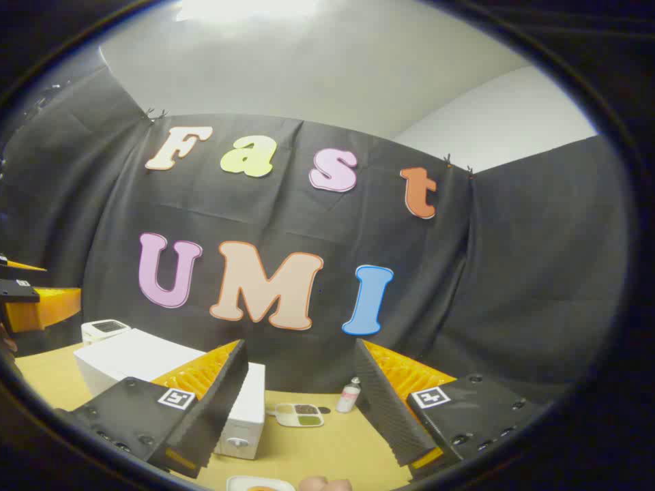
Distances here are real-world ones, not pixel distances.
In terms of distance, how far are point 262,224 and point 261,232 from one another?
0.033 meters

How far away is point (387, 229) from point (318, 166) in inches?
15.69

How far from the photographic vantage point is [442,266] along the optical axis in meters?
0.814

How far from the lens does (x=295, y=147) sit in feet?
2.747

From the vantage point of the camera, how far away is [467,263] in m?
0.811

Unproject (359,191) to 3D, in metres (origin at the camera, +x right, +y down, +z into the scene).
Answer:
(0.131, -0.247, 0.843)

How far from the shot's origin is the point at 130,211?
1.955 feet

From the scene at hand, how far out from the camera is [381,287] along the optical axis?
784 millimetres

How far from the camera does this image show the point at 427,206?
88.7 cm

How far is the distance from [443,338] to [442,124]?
1948mm

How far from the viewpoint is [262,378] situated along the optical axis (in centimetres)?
42.1

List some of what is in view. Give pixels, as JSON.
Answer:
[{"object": "tabletop", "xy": [303, 453]}]

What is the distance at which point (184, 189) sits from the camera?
2.245 ft

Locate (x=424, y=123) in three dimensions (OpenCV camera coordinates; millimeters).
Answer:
(1058, -1448, 1757)

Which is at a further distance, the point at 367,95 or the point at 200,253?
the point at 367,95

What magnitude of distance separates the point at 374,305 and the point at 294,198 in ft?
1.780

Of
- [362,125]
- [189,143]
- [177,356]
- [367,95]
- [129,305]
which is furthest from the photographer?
[362,125]

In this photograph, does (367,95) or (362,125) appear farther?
(362,125)
